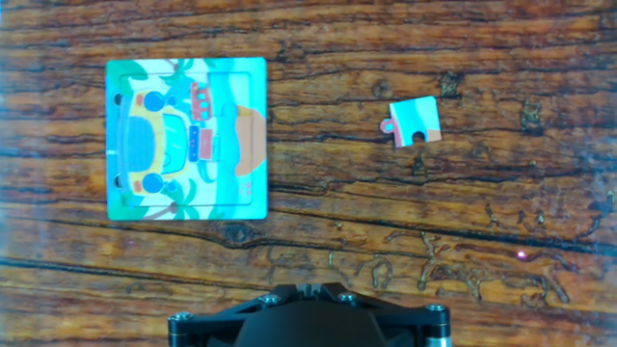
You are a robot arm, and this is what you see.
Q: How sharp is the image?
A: The image is somewhat soft and blurry, so fine details are hard to make out.
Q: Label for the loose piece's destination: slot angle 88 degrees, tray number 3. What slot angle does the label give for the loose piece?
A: 88 degrees
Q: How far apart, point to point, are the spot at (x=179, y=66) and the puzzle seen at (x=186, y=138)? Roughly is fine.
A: About 7 cm.
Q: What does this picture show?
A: A square picture puzzle with a yellow vehicle on it lies on a dark-grained wooden surface, with one loose piece to its right and a black gripper at the bottom edge.
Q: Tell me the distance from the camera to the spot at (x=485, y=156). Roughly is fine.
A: Depth: 40 cm.
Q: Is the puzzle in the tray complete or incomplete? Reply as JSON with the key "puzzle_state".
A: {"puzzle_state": "incomplete"}
